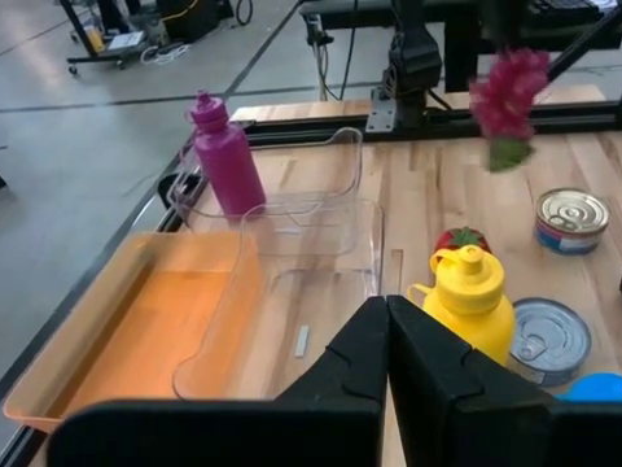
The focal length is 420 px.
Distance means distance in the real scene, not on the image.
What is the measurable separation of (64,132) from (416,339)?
3.833m

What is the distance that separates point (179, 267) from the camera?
610 millimetres

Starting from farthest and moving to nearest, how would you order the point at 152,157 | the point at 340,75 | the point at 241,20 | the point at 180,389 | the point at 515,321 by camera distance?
1. the point at 241,20
2. the point at 340,75
3. the point at 152,157
4. the point at 180,389
5. the point at 515,321

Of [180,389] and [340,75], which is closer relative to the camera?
[180,389]

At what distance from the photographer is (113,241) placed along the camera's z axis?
219.4 centimetres

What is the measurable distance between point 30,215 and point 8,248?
0.897 ft

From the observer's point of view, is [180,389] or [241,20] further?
[241,20]

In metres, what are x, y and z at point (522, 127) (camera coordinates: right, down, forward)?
(0.217, -0.108, 0.412)

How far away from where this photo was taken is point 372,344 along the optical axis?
7.5 cm

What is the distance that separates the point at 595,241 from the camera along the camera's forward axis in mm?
480

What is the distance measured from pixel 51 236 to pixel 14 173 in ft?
3.161

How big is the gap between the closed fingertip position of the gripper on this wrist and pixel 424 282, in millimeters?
424

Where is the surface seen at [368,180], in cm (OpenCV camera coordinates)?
(9.6, -8.7, 69.0)

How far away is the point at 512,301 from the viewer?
1.521 ft

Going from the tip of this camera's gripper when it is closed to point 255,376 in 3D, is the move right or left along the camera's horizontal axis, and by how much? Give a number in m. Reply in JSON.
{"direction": "left", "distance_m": 0.079}

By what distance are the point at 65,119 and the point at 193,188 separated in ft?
11.094

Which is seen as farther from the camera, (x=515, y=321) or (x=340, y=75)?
(x=340, y=75)

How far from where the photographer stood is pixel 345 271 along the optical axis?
1.812ft

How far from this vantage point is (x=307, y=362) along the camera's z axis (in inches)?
18.25

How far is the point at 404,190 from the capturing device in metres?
0.654

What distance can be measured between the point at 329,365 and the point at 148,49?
489.6 centimetres

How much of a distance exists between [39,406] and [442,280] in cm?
43.2

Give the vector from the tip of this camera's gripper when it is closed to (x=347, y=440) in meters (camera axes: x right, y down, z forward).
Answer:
(-0.017, -0.002, -0.073)

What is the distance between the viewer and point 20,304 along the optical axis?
6.552 feet

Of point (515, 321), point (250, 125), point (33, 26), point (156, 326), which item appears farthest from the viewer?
point (33, 26)

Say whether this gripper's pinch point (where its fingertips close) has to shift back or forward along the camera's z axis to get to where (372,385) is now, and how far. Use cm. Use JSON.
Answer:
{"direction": "back", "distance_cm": 4.7}

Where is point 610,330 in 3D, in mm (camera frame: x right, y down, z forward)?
(315, 102, 411)
